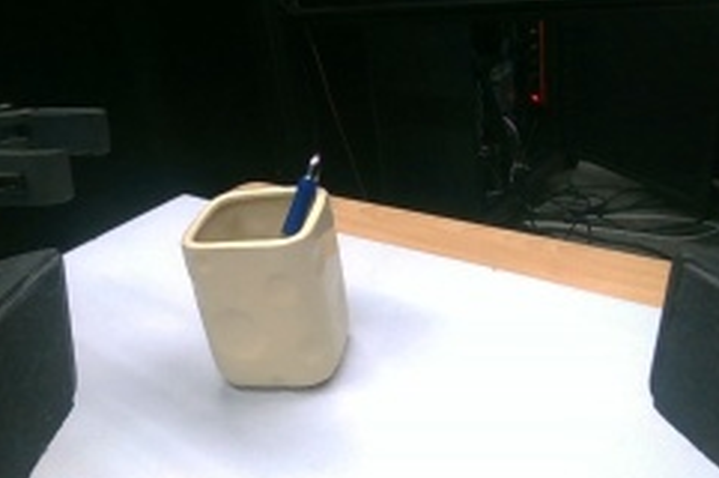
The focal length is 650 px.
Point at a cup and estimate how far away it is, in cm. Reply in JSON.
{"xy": [269, 288], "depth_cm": 37.1}
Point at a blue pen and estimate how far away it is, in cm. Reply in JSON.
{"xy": [299, 207], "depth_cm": 41.5}
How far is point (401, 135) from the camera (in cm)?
163.4
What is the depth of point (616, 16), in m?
1.050
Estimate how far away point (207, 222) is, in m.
0.416
